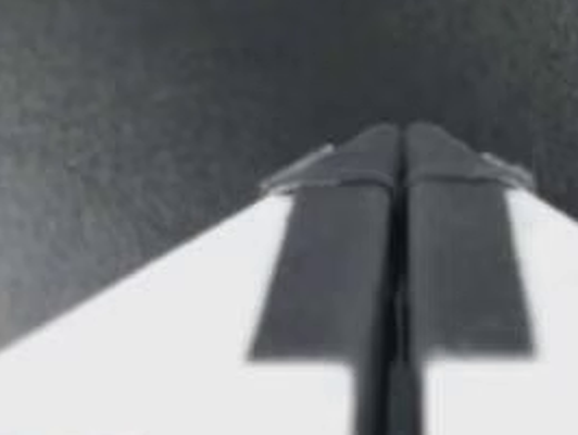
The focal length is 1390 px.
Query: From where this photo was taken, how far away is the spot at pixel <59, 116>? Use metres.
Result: 0.29
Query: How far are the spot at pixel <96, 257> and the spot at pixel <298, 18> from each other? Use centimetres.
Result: 7
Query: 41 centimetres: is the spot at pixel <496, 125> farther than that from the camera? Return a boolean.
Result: false
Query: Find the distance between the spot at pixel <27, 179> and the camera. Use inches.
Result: 11
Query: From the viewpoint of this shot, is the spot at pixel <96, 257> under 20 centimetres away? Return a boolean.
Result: false
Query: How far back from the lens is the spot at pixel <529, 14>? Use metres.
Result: 0.28
